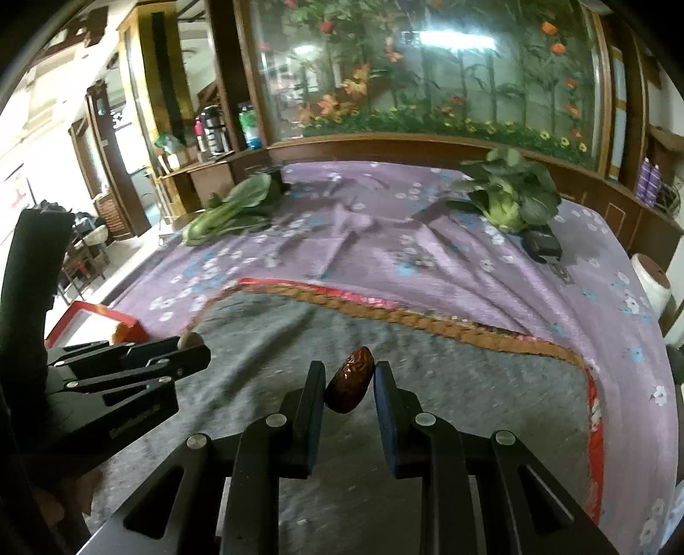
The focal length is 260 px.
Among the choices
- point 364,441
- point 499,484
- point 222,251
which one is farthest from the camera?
point 222,251

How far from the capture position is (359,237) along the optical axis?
340mm

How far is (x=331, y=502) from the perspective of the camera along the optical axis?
12.9 cm

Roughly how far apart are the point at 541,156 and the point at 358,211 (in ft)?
3.540

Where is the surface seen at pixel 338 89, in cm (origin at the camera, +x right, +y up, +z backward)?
(-3.1, 105.3, -98.1)

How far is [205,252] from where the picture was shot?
0.386 meters

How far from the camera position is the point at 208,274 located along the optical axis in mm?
336

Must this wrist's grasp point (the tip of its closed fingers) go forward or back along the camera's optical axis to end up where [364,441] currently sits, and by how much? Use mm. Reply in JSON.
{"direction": "forward", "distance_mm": 29}

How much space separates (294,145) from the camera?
1235 mm

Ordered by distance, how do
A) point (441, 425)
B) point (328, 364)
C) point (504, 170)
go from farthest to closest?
point (504, 170)
point (328, 364)
point (441, 425)

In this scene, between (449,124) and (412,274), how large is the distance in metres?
1.125

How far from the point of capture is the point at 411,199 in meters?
0.426

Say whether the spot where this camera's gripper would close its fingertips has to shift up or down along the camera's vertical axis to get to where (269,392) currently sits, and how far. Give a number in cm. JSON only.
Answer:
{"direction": "down", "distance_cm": 3.3}

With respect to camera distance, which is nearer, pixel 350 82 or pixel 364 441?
pixel 364 441

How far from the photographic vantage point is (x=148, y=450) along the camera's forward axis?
150 millimetres

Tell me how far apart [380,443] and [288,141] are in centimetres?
152.8

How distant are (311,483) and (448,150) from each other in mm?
1263

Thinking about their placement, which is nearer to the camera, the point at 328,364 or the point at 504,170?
the point at 328,364

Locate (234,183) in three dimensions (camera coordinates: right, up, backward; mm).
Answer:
(-666, 724, -1367)

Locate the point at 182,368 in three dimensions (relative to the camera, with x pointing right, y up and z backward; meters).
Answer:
(-0.104, -0.042, -0.142)

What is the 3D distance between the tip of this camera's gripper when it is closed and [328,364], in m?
0.078

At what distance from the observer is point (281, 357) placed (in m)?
0.215

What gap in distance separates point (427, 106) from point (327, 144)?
0.544m

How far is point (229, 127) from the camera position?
1243 millimetres

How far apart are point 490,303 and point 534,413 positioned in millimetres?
117

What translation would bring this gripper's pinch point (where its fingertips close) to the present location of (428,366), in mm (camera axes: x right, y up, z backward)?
(63, -12, -63)

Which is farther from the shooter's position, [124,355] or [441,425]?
[124,355]
